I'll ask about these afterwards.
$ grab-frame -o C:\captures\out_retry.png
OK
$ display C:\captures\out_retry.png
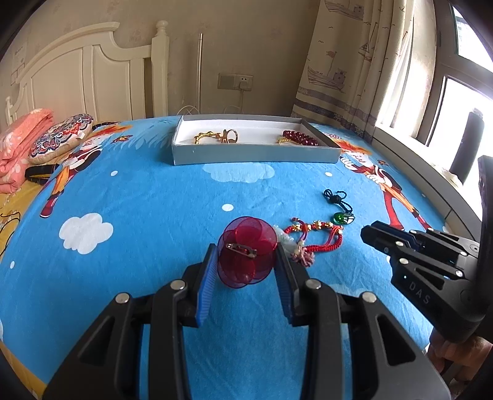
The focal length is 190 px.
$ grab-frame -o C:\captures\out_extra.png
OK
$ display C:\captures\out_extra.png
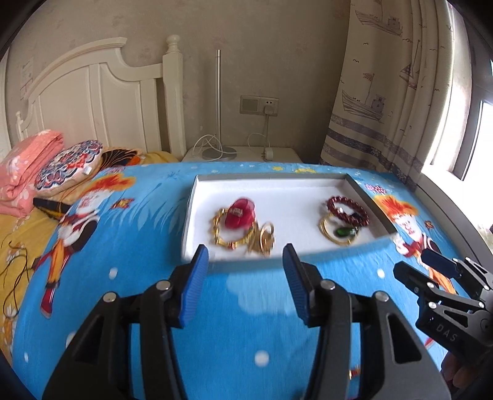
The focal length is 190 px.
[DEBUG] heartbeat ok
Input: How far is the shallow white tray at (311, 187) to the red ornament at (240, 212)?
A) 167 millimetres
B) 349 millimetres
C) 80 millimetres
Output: A
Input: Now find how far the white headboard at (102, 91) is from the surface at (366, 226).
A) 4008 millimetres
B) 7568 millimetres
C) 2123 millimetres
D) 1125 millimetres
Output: D
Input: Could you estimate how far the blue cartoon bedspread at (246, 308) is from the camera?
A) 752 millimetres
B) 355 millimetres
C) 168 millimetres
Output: C
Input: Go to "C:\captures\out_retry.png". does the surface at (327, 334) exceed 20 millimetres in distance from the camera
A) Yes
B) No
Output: A
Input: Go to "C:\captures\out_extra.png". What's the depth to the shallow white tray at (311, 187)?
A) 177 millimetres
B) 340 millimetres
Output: B
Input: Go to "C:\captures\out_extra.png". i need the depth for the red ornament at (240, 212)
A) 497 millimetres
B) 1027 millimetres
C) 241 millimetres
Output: C
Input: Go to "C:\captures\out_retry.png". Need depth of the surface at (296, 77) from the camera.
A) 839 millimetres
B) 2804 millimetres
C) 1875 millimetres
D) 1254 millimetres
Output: A
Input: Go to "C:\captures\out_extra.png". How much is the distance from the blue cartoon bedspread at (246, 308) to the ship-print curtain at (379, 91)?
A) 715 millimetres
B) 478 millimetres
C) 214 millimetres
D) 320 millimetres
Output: A
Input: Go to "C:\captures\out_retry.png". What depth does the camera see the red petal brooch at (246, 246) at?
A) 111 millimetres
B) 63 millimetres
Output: A
